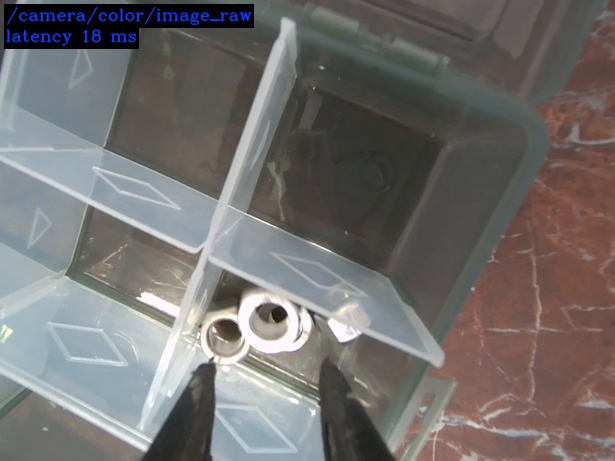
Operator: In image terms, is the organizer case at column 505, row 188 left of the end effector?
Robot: no
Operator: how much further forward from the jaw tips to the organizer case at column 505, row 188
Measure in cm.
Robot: ~1.8 cm
